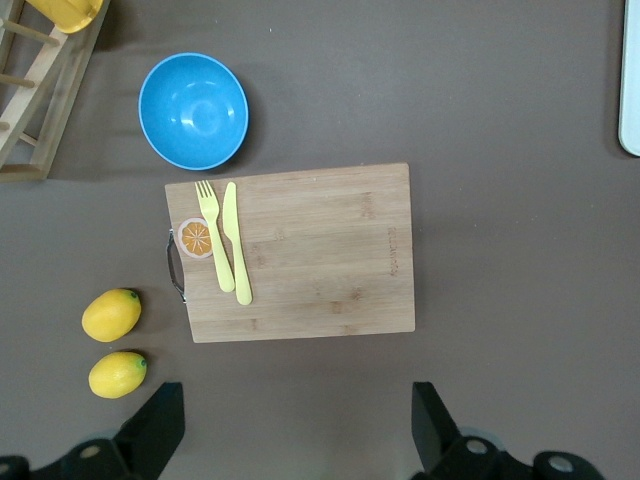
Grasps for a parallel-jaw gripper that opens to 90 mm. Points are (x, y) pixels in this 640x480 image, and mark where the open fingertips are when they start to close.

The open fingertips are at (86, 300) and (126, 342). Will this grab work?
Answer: Yes

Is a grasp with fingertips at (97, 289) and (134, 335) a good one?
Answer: Yes

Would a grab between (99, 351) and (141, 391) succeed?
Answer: Yes

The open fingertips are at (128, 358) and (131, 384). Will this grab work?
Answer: No

